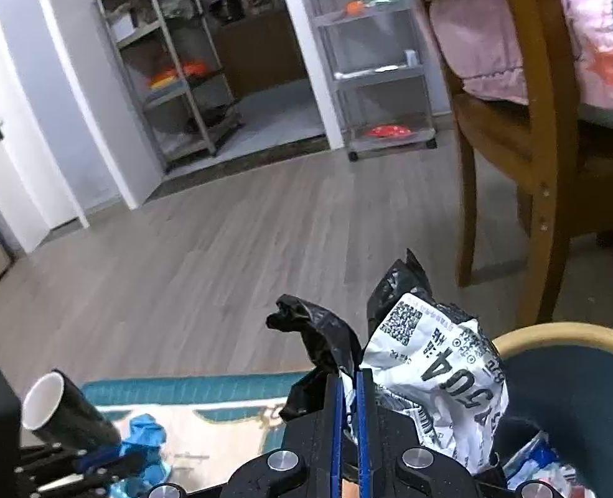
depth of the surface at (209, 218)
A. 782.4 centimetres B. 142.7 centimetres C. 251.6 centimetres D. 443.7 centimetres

B

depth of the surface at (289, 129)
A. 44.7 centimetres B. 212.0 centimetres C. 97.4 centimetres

B

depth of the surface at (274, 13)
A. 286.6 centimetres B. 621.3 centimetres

A

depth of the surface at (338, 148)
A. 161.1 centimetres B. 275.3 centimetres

A

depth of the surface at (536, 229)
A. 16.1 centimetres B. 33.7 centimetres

B

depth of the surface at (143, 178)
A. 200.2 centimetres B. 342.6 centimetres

A

